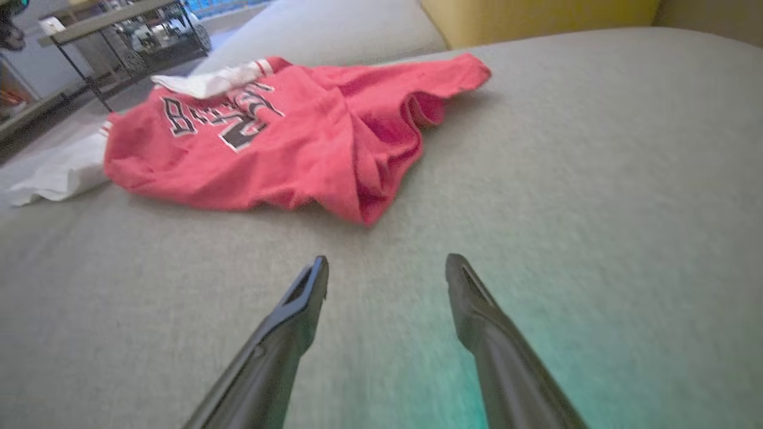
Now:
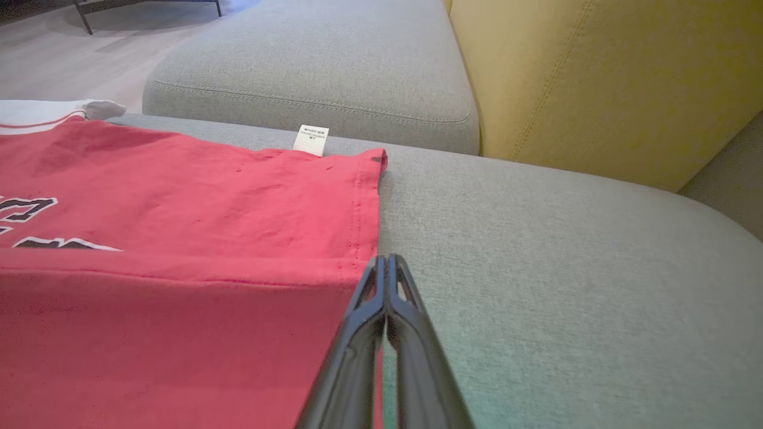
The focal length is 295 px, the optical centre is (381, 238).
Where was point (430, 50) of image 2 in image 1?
[392, 6]
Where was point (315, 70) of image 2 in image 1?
[298, 45]
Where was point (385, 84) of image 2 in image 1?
[356, 37]
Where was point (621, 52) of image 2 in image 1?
out of view
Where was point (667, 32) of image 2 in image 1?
out of view
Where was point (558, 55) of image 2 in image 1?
out of view
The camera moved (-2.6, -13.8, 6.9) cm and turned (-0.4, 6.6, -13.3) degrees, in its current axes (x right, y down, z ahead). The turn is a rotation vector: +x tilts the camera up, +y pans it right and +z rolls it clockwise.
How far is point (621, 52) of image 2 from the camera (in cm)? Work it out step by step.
Match in image 1: out of view, so can't triangulate
Depth ≈ 31.8 cm
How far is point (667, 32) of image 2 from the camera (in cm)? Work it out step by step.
Match in image 1: out of view, so can't triangulate
Depth ≈ 29.4 cm
